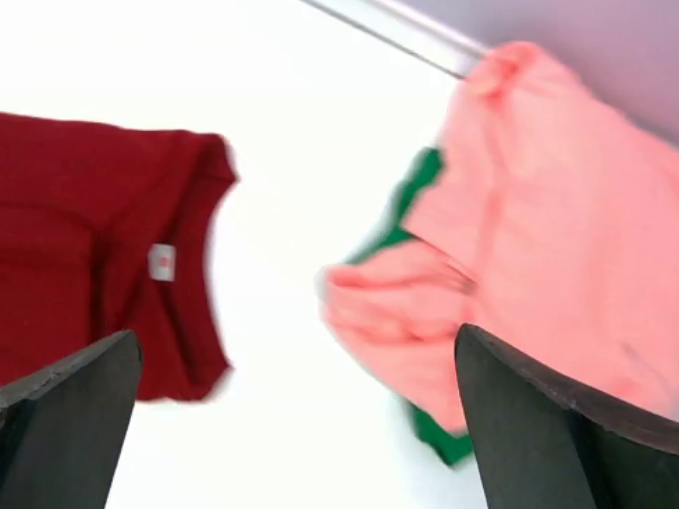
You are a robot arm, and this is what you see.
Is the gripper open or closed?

It is open

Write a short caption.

Dark red, pink and green fabrics lie on a white surface beneath a robot gripper.

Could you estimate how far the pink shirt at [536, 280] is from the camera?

About 13.9 inches.

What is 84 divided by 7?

84 divided by 7 is 12.

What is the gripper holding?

Nothing visible between its fingers

